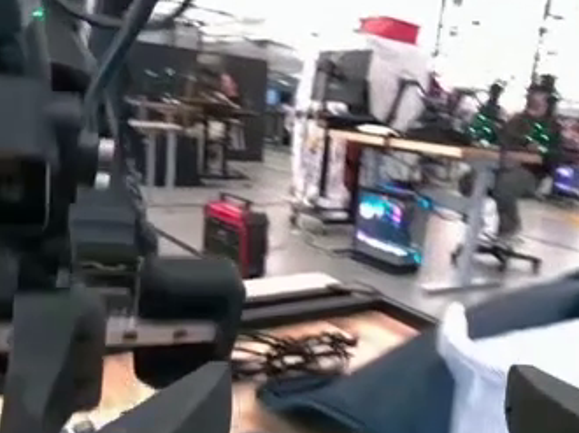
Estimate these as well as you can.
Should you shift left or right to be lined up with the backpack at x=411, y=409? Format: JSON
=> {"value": "right"}
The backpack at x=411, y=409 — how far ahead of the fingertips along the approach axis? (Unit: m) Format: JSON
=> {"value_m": 0.198}
